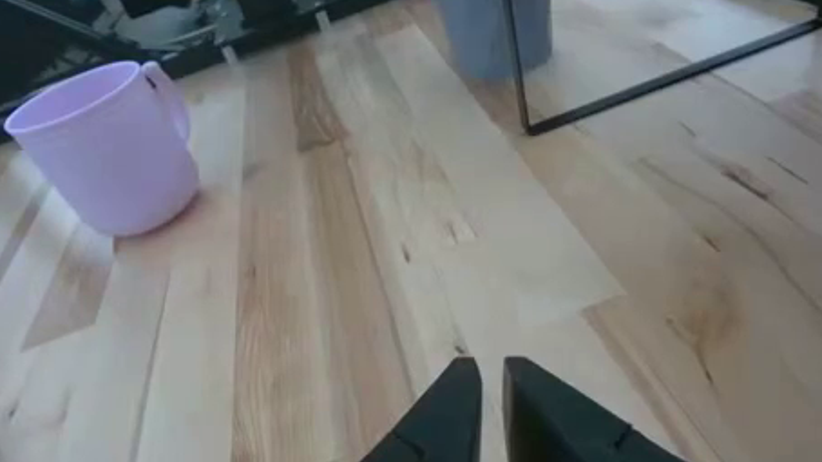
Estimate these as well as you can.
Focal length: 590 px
From this photo, how wide is the pink mug?
4.0 inches.
